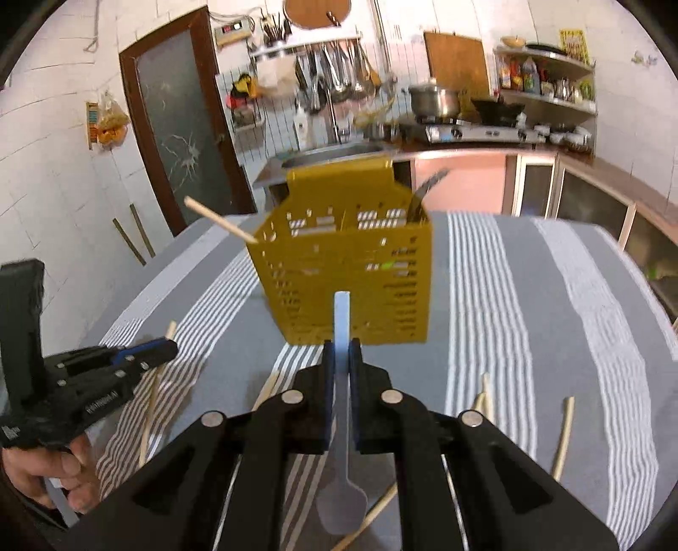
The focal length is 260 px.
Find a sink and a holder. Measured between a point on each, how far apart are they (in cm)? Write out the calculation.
Sink: pixel (334, 153), depth ≈ 110.3 cm
Holder: pixel (348, 271), depth ≈ 21.9 cm
Gap across the image ≈ 56.9 cm
Depth gap = 110.3 − 21.9 = 88.4 cm
Straight-line distance = √(gap across the image² + depth gap²) = √(56.9² + 88.4²) = 105.1 cm
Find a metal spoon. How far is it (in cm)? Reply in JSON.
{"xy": [342, 479], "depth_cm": 9.8}
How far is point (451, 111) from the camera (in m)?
0.953
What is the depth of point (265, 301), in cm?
35.3
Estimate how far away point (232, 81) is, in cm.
104.6
